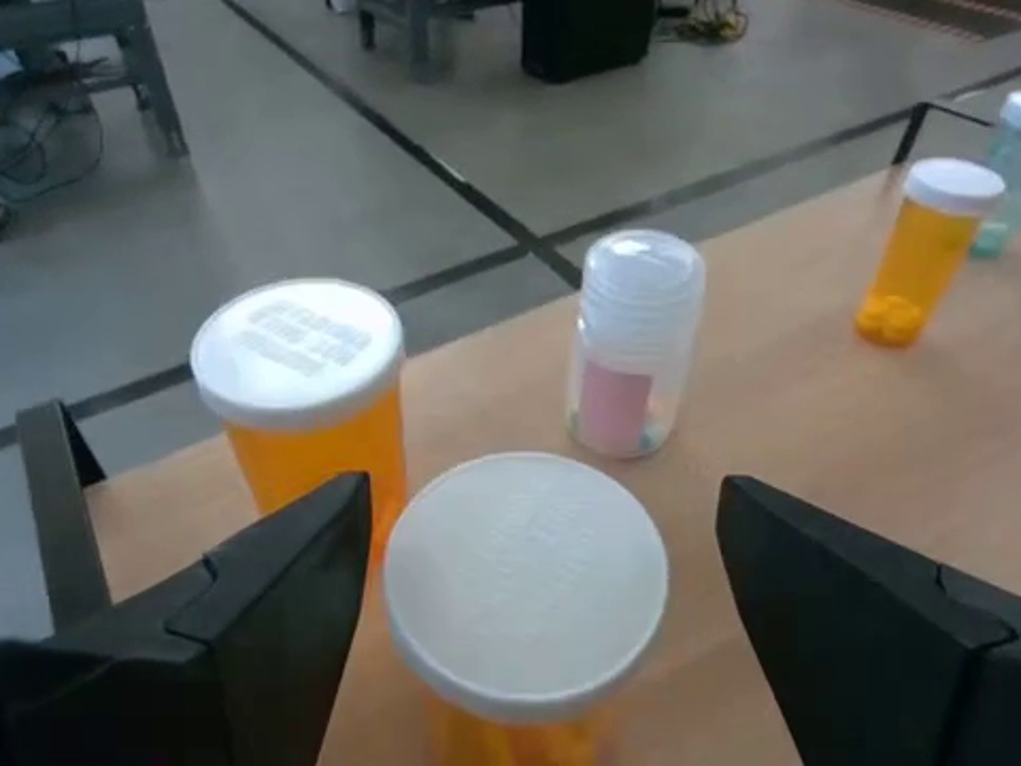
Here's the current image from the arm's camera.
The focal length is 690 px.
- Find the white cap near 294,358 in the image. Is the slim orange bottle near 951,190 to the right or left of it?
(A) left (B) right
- (B) right
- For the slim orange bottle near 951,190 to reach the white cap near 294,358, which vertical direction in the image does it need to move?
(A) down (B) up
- (A) down
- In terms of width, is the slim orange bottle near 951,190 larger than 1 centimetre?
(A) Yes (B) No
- (A) Yes
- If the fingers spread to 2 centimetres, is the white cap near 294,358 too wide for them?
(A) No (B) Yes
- (B) Yes
